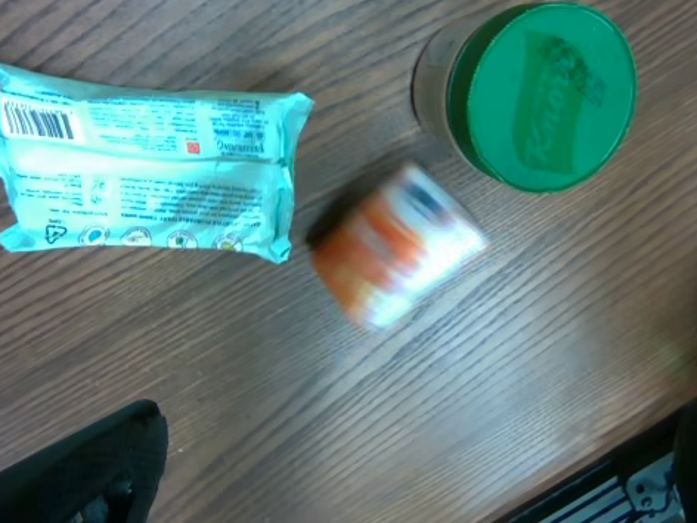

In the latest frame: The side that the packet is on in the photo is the left.
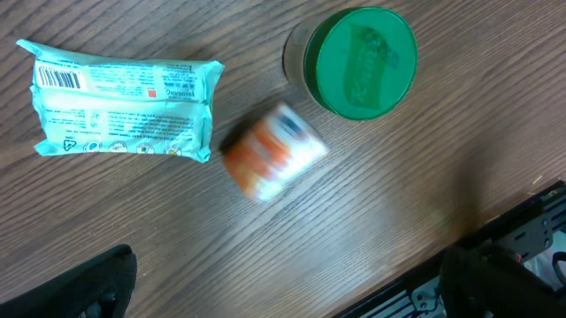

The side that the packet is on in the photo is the left.
